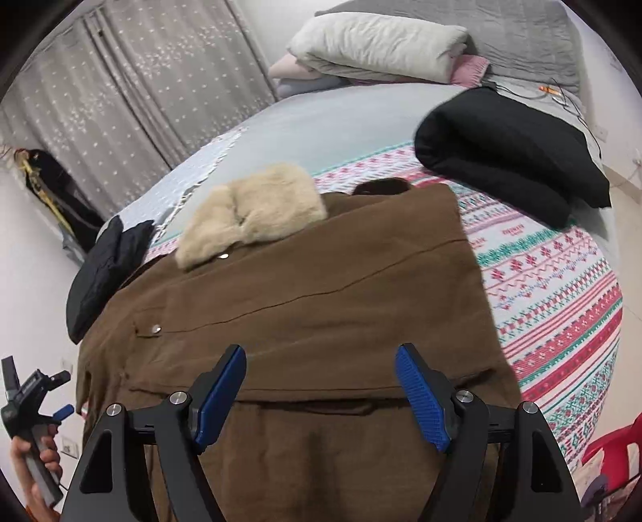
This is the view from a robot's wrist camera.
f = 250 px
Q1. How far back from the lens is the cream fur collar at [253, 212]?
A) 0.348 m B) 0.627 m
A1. A

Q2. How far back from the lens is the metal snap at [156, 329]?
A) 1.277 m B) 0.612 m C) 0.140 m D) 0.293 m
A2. D

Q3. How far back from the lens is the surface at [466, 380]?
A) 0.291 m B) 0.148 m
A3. B

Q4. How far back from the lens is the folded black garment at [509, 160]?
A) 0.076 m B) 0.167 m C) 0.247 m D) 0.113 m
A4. C

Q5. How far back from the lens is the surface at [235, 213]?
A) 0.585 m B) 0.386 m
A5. B

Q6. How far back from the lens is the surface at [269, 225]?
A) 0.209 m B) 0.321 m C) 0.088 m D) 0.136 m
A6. B

